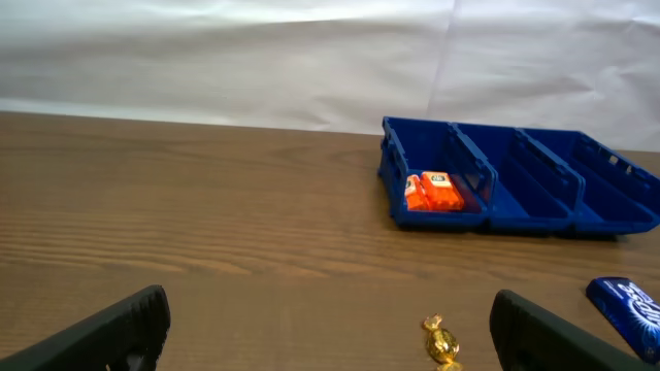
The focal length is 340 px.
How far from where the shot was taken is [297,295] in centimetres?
30.1

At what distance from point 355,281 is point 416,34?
1.306 feet

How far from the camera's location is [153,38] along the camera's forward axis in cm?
51.9

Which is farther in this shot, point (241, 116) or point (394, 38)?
point (241, 116)

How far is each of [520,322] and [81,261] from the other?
1.190ft

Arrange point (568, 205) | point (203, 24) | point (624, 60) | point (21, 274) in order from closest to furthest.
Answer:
point (21, 274)
point (568, 205)
point (203, 24)
point (624, 60)

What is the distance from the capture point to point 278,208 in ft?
1.34

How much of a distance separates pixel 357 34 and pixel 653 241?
47.9 centimetres

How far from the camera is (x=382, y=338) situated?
0.27 metres

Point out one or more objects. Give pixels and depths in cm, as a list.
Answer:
- white backdrop [206, 51]: 52.9 cm

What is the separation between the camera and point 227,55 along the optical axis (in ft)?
1.75

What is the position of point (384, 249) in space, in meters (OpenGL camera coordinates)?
(0.066, -0.068, -0.359)

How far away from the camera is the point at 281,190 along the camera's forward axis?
0.44 m

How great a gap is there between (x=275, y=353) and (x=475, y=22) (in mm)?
532

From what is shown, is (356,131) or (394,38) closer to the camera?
(394,38)

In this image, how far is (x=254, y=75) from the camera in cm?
54.9

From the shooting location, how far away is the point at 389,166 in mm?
431

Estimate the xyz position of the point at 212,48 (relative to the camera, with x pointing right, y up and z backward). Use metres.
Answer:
(-0.174, 0.218, -0.527)
